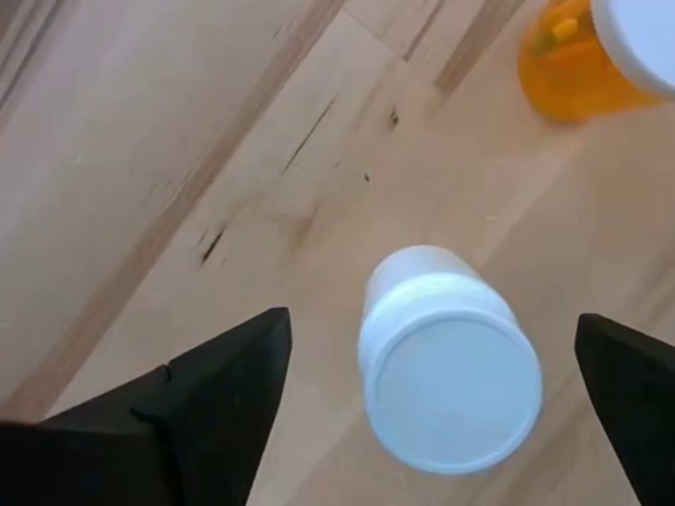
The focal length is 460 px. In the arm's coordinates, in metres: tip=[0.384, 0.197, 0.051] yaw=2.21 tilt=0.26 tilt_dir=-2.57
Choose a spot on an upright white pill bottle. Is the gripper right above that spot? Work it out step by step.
Upright white pill bottle: at (449, 361)
Where the gripper would land: (441, 335)
Error right in the image ≈ -0.001 m
Error up in the image ≈ 0.002 m
Image right, in the arm's axes = (cos(yaw), sin(yaw)) = (cos(2.21), sin(2.21)) = (-0.597, 0.803)
Image up, in the arm's axes = (-sin(yaw), cos(yaw)) = (-0.803, -0.597)
Move = error right · image right + error up · image up = -0.001 · (-0.597, 0.803) + 0.002 · (-0.803, -0.597) = (-0.001, -0.002) m
Target = tip + move = (0.384, 0.197) + (-0.001, -0.002) = (0.383, 0.195) m
Length of the move = √((-0.001)² + (-0.002)²) = 0.002 m
Lined up (within 0.02 m)? 0.002 < 0.02, so yes
